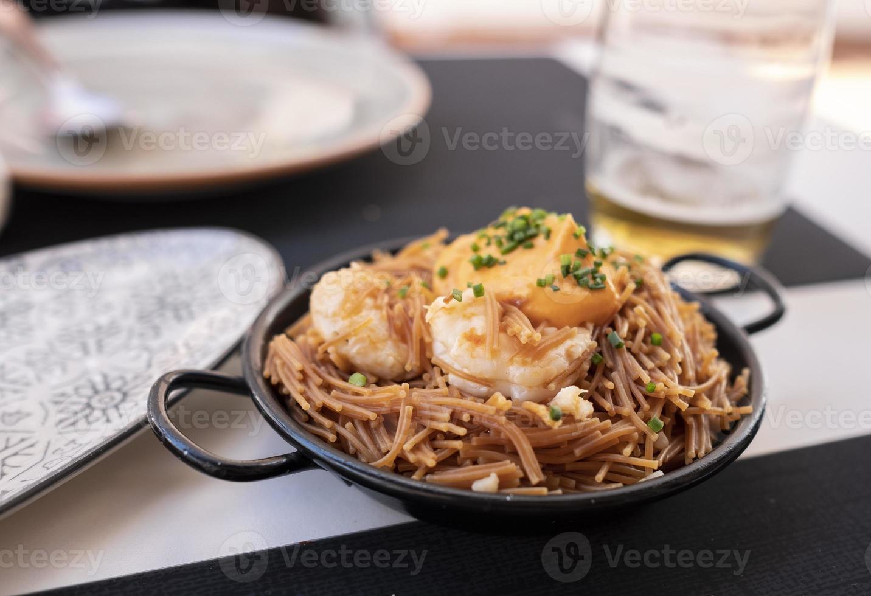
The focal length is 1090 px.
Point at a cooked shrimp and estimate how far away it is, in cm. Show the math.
Pixel: (505, 352)
Edge pixels: (432, 333), (580, 371)
Size in pixels = sqrt((580 - 432)**2 + (371 - 333)**2) = 153 px
Physical size ~ 4.4 cm
Depth = focal length * physical size / size in pixels = 1090 * 4.4 / 153 = 31.3 cm
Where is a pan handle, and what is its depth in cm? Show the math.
Pixel: (197, 450)
Edge pixels: (151, 388), (282, 475)
Size in pixels = sqrt((282 - 151)**2 + (475 - 388)**2) = 157 px
Physical size ~ 4.3 cm
Depth = focal length * physical size / size in pixels = 1090 * 4.3 / 157 = 29.9 cm
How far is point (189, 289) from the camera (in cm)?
42.2
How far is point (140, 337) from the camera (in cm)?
39.2
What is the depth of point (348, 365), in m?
0.336
